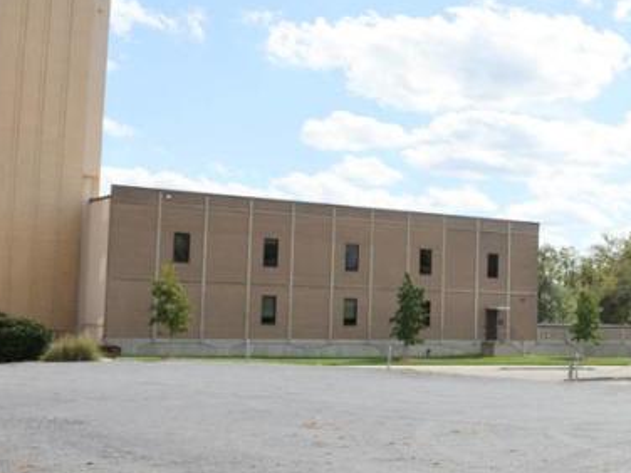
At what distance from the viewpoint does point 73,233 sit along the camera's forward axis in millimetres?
67363

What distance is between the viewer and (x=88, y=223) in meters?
67.9

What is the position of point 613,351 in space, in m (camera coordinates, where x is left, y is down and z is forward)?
(-19.38, 7.57, 71.21)

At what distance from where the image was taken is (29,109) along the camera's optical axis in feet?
218

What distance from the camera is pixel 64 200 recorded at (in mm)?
67194

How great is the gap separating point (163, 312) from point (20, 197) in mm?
11406

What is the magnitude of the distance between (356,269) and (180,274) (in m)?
11.3

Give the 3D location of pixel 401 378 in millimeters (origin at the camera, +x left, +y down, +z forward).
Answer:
(-2864, 4648, 36833)

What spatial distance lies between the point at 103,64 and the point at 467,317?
28.0 m

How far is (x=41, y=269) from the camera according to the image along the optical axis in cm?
6615

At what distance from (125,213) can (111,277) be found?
11.9 feet

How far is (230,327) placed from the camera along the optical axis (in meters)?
67.4

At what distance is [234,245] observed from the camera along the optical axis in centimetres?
6761

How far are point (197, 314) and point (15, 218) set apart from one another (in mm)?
11092

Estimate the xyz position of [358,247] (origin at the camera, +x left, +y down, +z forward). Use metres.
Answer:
(-2.77, 0.68, 70.95)

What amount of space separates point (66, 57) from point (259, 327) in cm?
1924

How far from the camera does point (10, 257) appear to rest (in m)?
65.1

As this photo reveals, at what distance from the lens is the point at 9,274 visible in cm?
6490
